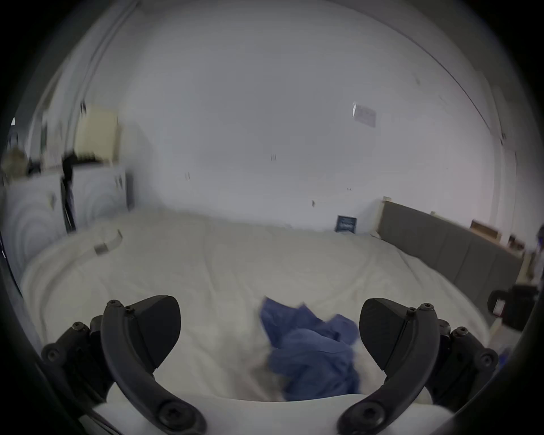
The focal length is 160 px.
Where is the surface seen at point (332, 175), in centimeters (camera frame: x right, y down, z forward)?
(44.9, -31.9, 112.4)

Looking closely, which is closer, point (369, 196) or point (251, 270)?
point (251, 270)

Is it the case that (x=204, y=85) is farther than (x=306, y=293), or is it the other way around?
(x=204, y=85)

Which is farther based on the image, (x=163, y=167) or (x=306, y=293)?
(x=163, y=167)

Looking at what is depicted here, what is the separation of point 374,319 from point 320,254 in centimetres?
75.5

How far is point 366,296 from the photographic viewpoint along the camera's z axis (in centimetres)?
46.9

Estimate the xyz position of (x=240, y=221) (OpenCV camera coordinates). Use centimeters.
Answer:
(-24.2, 1.9, 119.9)

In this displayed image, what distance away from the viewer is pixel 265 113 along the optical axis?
39.34 inches

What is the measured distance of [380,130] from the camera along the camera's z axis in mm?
1017

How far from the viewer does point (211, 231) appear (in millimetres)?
851

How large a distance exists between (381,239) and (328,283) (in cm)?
81.0

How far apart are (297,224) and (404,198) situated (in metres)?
1.057

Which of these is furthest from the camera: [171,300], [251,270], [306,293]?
[251,270]

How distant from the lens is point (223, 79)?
35.59 inches

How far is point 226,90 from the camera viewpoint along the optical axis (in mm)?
935

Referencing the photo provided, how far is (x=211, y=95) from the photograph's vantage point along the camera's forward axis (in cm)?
94.1

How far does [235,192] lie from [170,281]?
833 millimetres

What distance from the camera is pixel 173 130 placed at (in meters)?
1.008

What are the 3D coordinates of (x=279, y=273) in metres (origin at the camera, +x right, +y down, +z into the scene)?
(0.026, 0.204, 0.576)

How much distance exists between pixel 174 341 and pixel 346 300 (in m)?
0.534

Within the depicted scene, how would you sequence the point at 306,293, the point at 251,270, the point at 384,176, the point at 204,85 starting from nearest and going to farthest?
the point at 306,293, the point at 251,270, the point at 204,85, the point at 384,176

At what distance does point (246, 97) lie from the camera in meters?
0.960

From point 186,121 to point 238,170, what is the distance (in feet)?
1.980
